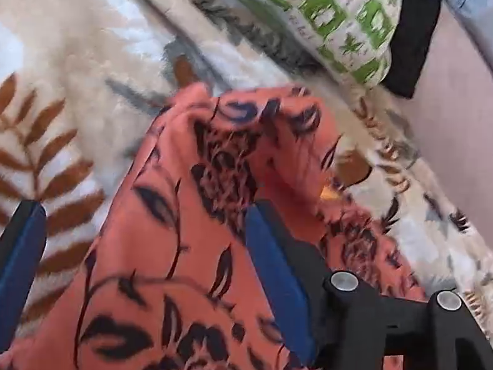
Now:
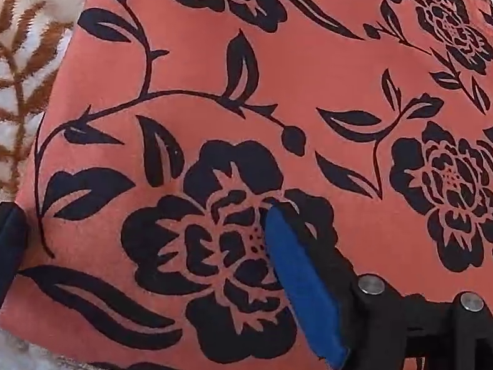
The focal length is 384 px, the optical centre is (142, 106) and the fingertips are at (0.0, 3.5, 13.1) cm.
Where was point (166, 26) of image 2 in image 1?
[192, 227]
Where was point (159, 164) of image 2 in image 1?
[169, 334]
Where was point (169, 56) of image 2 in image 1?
[189, 252]
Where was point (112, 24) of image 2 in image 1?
[163, 211]
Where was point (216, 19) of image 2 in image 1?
[219, 230]
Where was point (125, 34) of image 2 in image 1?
[168, 222]
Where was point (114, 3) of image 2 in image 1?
[169, 194]
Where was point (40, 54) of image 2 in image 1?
[60, 181]
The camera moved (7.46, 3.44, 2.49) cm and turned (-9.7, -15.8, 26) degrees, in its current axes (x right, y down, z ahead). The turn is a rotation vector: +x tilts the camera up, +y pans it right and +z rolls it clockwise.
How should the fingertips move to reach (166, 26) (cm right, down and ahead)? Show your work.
Same point in image 1: (192, 227)
Lens distortion: small
Corrected for the turn = (192, 227) rotated by (9.7, 15.8, -26) degrees = (338, 108)
Parallax in x = 338 - 166 = 172 px
Pixels from centre = 338 - 142 = 196 px
Depth = (focal length · move right - pixels from centre · move ahead) / parallax = (384 · 7.46 - 196 · 2.49) / 172 = (2864.64 - 488.04) / 172 = 2376.6 / 172 = 13.8 cm
Right of the camera = (x - centre x) · depth / focal length = (166 - 142) · 13.8 / 384 = 0.9 cm
Down from the camera = (y - centre y) · depth / focal length = (26 - 106) · 13.8 / 384 = -2.9 cm
From the fingertips = (right, down, depth) - fingertips = (0.9, -2.9, 13.8) - (0.0, 3.5, 13.1) = (0.9, -6.4, 0.7) cm
Between the fingers? no
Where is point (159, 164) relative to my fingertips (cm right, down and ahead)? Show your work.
Same point in image 1: (169, 334)
Lens distortion: too large to triangulate
Estimated depth ≈ 11.8 cm
Right of the camera = (x - centre x) · depth / focal length = (159 - 142) · 11.8 / 384 = 0.5 cm
Down from the camera = (y - centre y) · depth / focal length = (164 - 106) · 11.8 / 384 = 1.8 cm
From the fingertips = (right, down, depth) - fingertips = (0.5, 1.8, 11.8) - (0.0, 3.5, 13.1) = (0.5, -1.7, -1.3) cm
Between the fingers? no
